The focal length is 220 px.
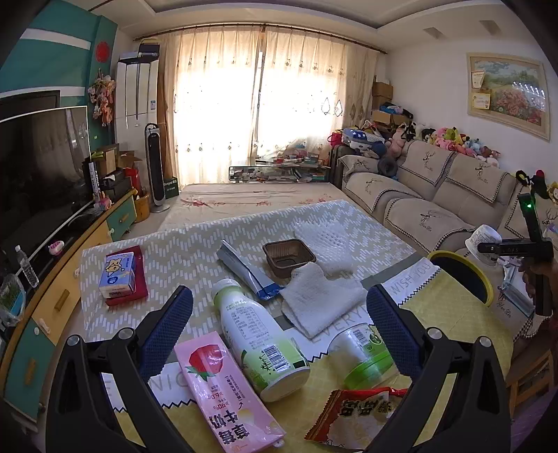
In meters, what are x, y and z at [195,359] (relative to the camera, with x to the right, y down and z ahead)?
(-0.074, 0.117, 0.158)

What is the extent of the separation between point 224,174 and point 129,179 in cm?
130.8

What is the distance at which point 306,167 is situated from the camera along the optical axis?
8.642 ft

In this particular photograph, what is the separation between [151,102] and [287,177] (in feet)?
6.26

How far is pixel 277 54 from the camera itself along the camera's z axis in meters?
2.07

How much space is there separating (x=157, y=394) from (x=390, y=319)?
222 mm

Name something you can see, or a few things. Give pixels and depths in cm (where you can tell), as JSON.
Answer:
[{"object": "red box", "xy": [141, 281], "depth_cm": 27.4}, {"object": "green-lidded cup", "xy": [363, 352], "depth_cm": 16.3}, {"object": "green-and-white bottle", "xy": [260, 338], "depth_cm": 17.2}, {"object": "white napkin", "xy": [321, 300], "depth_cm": 27.0}, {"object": "folded white cloth", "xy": [328, 240], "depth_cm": 38.6}, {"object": "bowl", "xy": [483, 242]}]

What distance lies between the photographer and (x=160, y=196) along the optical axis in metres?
2.17

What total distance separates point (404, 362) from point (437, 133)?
257.4 centimetres

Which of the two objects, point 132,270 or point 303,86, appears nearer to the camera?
point 132,270

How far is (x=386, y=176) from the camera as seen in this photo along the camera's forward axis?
6.969 ft

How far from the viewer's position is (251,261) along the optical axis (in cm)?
35.1

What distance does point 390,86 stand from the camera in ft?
7.48

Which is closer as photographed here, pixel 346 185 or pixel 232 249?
pixel 232 249

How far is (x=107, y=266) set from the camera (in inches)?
9.96

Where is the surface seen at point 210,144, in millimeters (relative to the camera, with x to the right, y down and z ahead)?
(-865, -1113, 2532)

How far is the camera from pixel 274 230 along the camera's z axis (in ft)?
1.39

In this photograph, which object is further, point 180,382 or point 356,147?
point 356,147
